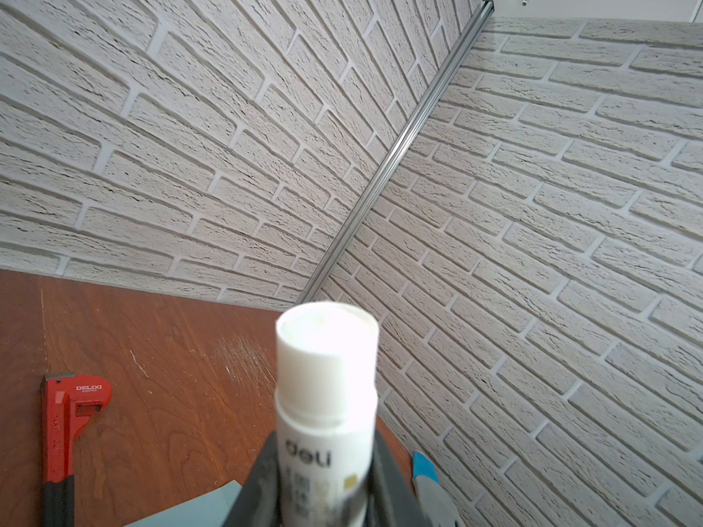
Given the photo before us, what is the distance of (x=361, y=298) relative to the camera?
0.856m

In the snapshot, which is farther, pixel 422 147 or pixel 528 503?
pixel 422 147

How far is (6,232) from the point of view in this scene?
389mm

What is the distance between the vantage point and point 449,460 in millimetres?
666

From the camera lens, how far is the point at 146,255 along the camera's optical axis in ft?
1.793

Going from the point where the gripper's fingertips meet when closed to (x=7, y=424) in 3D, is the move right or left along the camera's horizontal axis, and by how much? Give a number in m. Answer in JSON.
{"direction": "left", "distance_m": 0.317}

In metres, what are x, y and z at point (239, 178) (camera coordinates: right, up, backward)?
(-0.239, 0.166, -0.610)

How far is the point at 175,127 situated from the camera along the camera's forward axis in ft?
1.590

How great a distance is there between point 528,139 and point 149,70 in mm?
755

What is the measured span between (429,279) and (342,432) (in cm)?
73.0

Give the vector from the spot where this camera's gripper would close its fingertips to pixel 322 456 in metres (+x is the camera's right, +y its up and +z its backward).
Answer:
(0.003, 0.014, 0.027)

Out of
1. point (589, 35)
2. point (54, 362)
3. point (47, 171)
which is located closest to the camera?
point (54, 362)

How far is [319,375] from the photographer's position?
0.060 meters

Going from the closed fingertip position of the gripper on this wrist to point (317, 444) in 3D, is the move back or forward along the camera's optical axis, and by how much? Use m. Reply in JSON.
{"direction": "back", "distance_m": 0.028}

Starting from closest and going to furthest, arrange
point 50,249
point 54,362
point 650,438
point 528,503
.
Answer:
point 54,362
point 50,249
point 650,438
point 528,503

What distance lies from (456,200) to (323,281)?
437 millimetres

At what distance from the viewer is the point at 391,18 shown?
0.665 m

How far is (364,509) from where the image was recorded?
62 millimetres

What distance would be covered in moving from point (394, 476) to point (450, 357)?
0.689 m

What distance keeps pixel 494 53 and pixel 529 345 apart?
67.6 centimetres

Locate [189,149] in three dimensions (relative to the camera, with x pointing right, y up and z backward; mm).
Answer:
(-295, 191, -517)

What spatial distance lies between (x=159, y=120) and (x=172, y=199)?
131 millimetres

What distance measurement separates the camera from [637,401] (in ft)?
1.790

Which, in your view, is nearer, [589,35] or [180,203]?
[180,203]

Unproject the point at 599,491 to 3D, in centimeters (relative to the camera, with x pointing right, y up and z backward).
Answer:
(43.0, -37.2, -54.4)

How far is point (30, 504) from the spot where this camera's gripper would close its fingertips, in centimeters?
31.6

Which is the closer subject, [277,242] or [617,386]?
[617,386]
